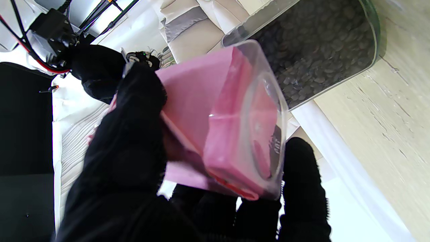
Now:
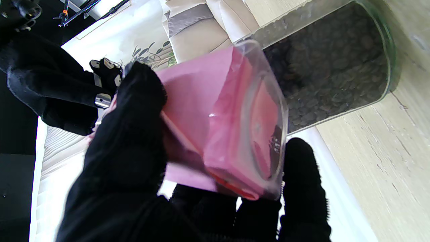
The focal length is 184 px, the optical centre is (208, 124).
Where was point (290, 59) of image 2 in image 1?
[280, 39]
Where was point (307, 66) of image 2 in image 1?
[297, 42]
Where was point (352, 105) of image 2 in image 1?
[345, 74]
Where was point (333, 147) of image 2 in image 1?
[340, 127]
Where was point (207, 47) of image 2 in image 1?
[204, 47]
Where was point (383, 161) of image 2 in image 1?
[387, 129]
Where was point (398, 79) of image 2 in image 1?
[386, 43]
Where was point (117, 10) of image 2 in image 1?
[115, 24]
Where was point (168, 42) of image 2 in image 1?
[167, 48]
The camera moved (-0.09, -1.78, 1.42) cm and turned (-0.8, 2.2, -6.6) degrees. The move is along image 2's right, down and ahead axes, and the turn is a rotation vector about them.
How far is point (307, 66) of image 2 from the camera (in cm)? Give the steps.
Match in image 1: (297, 42)
Lens distortion: small
Without the rotation = (297, 42) rotated by (0.8, -2.2, 6.6) degrees = (298, 51)
Shift in y = 51 - 66 = -15 px
Pixels from centre = 51 - 124 = -73 px
Depth = (focal length * move down - pixels from centre * move ahead) / shift = (184 * (-1.78) - (-73) * 1.42) / (-15) = (-327.52 - (-103.66)) / (-15) = -223.86 / (-15) = 14.9 cm
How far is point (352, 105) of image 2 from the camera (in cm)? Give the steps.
Match in image 1: (345, 74)
Lens distortion: small
Without the rotation = (345, 74) rotated by (0.8, -2.2, 6.6) degrees = (340, 88)
Shift in y = 88 - 105 = -17 px
Pixels from centre = 88 - 124 = -36 px
Depth = (focal length * move down - pixels from centre * move ahead) / shift = (184 * (-1.78) - (-36) * 1.42) / (-17) = (-327.52 - (-51.12)) / (-17) = -276.4 / (-17) = 16.3 cm
